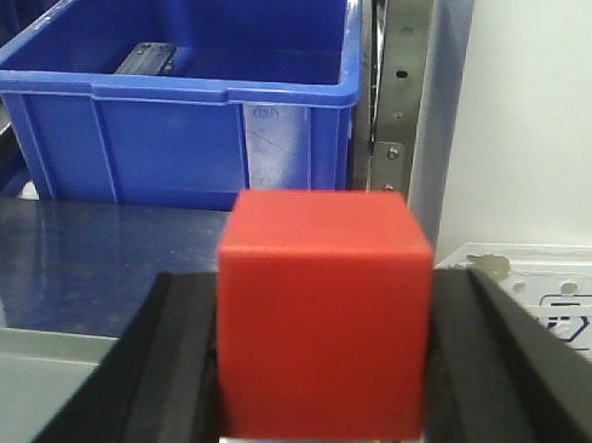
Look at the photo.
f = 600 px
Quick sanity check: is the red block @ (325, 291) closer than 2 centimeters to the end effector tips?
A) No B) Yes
A) No
